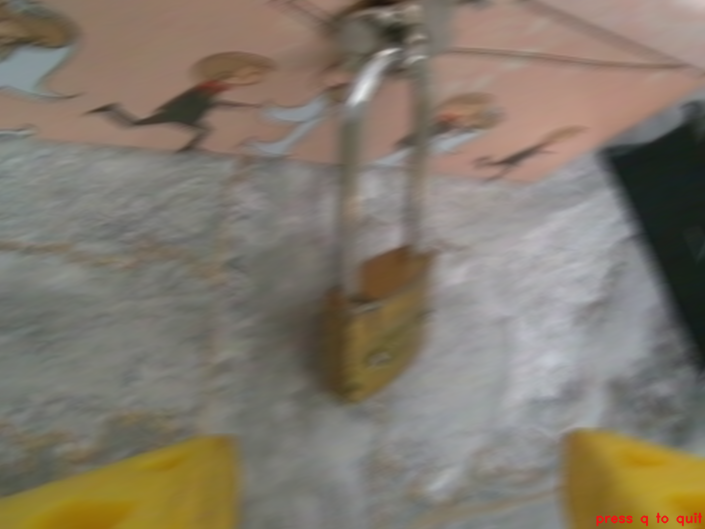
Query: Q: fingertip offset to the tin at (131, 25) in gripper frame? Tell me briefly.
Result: Move the gripper 4.0 centimetres to the left, 6.5 centimetres up and 2.3 centimetres forward.
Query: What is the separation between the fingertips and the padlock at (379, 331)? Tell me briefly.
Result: It's 3.2 centimetres.
